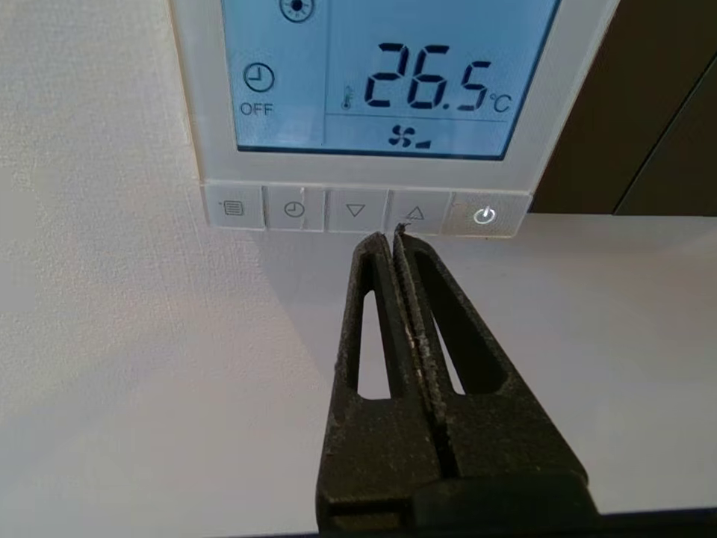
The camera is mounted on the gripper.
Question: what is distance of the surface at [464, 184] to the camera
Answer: Its depth is about 12.5cm.

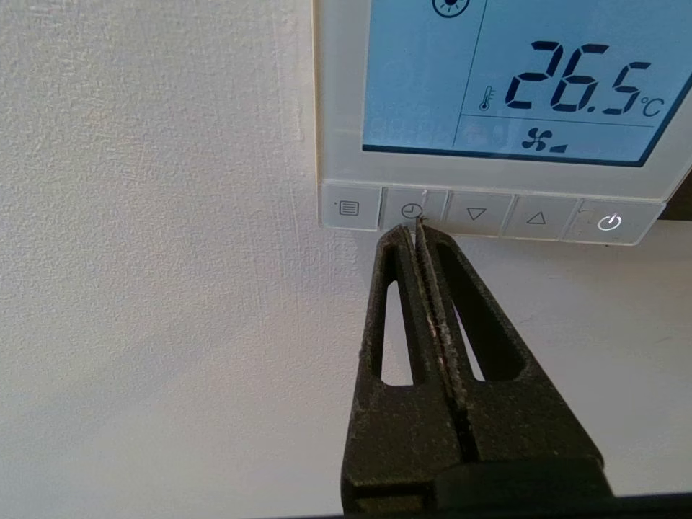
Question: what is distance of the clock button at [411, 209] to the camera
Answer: Its depth is about 11.7cm.

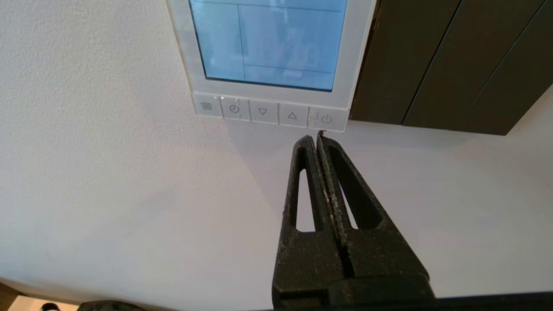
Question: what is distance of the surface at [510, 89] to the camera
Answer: Its depth is about 12.7cm.

